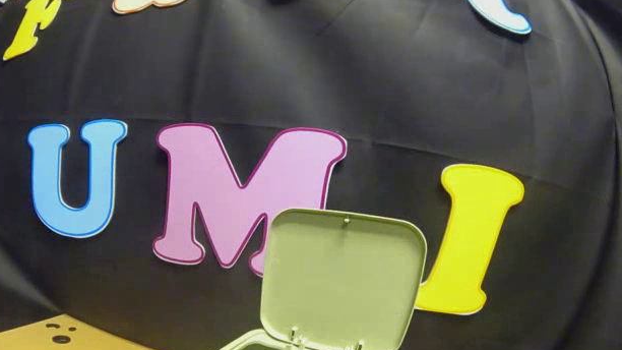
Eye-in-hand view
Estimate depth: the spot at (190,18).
0.601 m

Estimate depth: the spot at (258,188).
0.563 m

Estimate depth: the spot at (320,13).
0.573 m

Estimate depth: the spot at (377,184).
0.539 m

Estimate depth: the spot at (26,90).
0.590 m

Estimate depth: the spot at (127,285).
0.607 m

